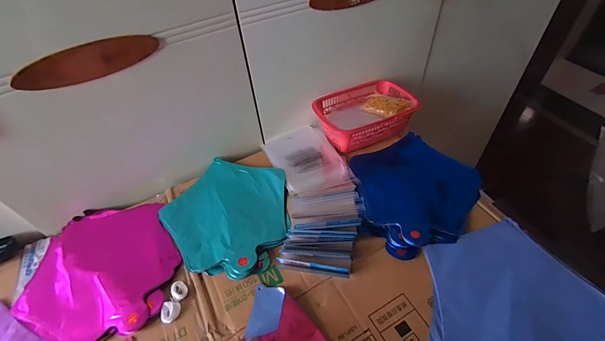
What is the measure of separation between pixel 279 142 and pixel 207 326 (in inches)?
15.98

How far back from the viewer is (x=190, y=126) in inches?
26.98

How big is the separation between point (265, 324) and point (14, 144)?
1.559ft

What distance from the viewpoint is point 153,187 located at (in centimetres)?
64.4

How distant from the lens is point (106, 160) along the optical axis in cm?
58.4

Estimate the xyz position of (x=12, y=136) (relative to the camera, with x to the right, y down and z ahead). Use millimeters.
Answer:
(-448, -52, 476)

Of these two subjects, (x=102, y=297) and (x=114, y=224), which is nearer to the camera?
(x=102, y=297)

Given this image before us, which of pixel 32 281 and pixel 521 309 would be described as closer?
pixel 521 309

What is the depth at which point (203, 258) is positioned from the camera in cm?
51.2

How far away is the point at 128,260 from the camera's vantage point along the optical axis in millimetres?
522

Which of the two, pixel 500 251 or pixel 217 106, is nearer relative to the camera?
pixel 500 251

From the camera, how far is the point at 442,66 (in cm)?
117.3

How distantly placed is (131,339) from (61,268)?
0.645ft

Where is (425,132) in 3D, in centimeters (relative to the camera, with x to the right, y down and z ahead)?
(57.5, -17.5, 143.8)

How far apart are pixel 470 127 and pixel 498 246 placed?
0.913 m

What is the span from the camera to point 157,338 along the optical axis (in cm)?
44.4

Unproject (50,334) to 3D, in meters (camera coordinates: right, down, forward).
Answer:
(-0.372, 0.241, 0.455)

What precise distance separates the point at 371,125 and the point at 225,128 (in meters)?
0.330

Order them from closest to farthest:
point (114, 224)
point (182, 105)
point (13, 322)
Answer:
point (13, 322) → point (114, 224) → point (182, 105)

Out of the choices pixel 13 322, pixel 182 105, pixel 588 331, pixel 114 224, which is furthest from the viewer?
pixel 182 105

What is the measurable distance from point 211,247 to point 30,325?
0.282 m

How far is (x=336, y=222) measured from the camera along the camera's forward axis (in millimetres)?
510

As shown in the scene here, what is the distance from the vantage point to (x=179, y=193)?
633 mm
